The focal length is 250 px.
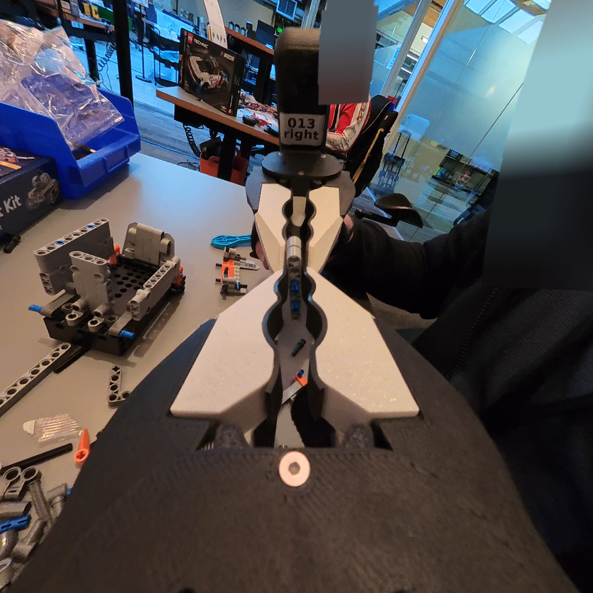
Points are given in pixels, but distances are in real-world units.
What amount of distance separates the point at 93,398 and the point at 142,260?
138mm

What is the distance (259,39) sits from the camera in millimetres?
4498

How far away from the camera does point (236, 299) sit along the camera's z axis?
316 millimetres

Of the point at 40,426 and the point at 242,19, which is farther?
the point at 242,19

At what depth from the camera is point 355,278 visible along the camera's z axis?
1.187 ft

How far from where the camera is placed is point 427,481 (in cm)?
4.7

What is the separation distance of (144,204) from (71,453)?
0.356 meters

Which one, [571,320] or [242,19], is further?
[242,19]

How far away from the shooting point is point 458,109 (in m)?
2.795

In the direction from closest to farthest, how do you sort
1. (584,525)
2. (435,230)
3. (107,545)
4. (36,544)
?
(107,545), (36,544), (584,525), (435,230)

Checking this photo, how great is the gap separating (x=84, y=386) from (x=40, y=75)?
453 millimetres

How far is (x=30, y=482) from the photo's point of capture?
0.476 feet

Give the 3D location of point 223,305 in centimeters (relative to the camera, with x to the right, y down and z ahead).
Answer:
(-8.9, 1.1, 30.1)

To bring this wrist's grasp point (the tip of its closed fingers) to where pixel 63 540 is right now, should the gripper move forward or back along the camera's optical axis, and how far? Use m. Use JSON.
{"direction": "back", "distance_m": 0.108}

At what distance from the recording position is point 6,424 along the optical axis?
0.164 meters

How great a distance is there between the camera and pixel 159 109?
11.109ft

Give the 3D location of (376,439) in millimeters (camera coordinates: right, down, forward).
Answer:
(19, 34, 60)

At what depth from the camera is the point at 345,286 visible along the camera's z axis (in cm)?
37.6

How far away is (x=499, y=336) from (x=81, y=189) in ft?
1.737

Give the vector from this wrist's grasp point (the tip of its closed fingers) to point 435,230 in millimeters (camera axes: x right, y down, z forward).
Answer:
(1994, -936, 3422)

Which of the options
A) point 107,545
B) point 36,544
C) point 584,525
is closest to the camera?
point 107,545

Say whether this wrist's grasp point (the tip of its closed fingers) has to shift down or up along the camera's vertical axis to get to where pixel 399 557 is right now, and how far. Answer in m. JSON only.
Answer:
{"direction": "down", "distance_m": 0.056}

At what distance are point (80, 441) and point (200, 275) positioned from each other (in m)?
0.202

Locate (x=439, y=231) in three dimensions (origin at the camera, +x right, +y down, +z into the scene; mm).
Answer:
(2048, -934, 3575)

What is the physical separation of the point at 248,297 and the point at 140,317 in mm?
148

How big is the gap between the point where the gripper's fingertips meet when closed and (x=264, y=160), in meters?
0.136

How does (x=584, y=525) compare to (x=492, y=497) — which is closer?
(x=492, y=497)
